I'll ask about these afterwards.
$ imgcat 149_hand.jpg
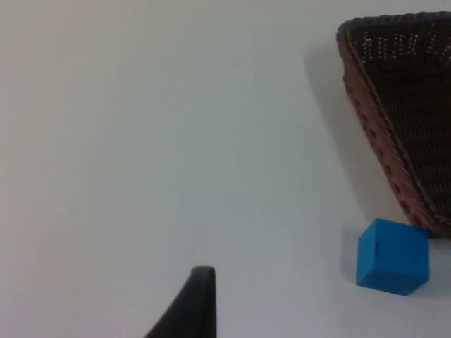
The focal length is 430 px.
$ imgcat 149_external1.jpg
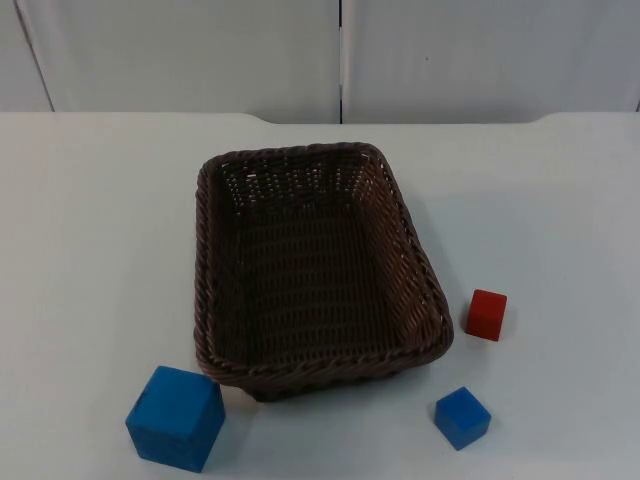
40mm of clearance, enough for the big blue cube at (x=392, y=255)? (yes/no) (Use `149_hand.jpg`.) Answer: no
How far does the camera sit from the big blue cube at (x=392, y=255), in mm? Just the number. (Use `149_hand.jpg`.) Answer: 379
